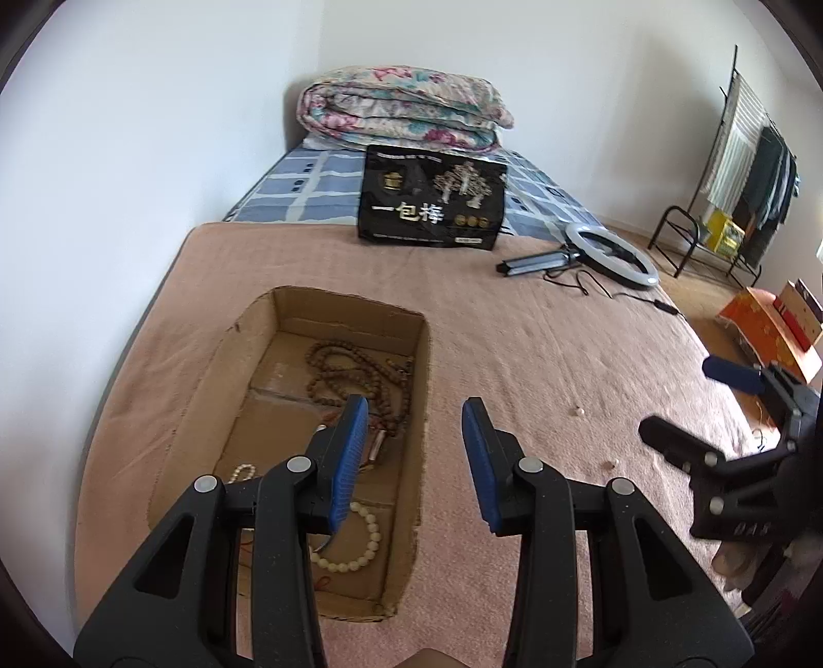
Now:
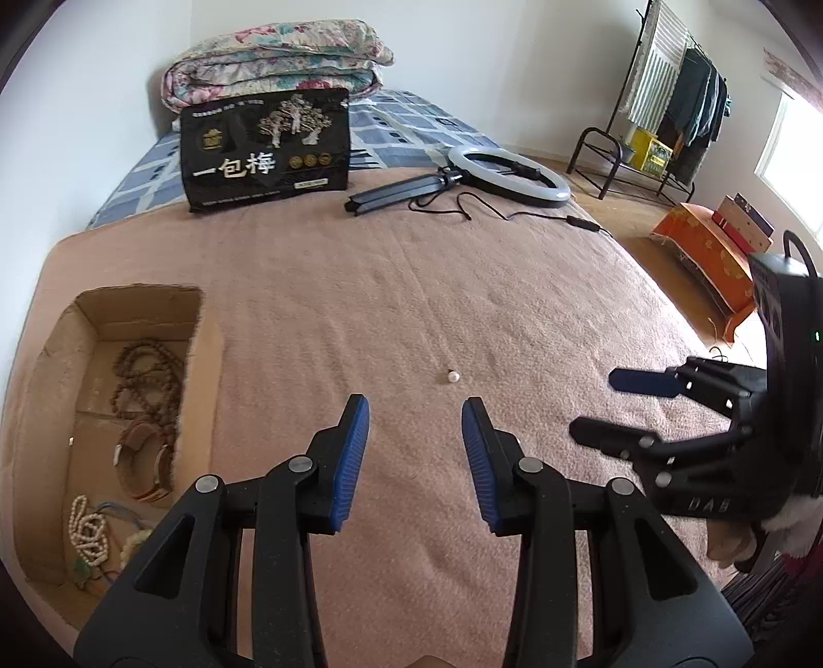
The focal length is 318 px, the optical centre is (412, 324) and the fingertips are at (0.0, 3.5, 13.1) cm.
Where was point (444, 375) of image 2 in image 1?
[573, 410]
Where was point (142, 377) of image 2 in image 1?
[344, 372]
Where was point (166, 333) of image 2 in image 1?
[362, 340]
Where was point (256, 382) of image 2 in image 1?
[446, 395]
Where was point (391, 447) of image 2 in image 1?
[542, 452]
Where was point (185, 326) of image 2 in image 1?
[390, 340]
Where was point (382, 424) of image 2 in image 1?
[536, 437]
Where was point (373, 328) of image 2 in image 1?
[528, 369]
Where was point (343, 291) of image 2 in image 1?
[505, 338]
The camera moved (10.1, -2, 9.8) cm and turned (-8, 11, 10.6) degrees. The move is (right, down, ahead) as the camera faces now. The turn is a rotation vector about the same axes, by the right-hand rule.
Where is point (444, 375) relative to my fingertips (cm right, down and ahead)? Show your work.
In image 1: (573, 410)
Lens distortion: too large to triangulate
Depth ≈ 25.2 cm
Right of the camera = (x - centre x) × depth / focal length = (444 - 412) × 25.2 / 318 = 2.5 cm
Down from the camera = (y - centre y) × depth / focal length = (375 - 324) × 25.2 / 318 = 4.0 cm
Offset = (right, down, depth) - fingertips = (2.5, 4.0, 25.2) - (0.0, 3.5, 13.1) = (2.5, 0.5, 12.1) cm
Would closing now pinch that exact spot? no
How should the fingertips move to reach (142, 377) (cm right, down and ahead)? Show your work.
In image 1: (344, 372)
Lens distortion: too large to triangulate
Depth ≈ 18.6 cm
Right of the camera ≈ -22.0 cm
Down from the camera ≈ 4.4 cm
Offset = (right, down, depth) - fingertips = (-22.0, 4.4, 18.6) - (0.0, 3.5, 13.1) = (-22.0, 0.9, 5.5) cm
Would closing now pinch that exact spot? no
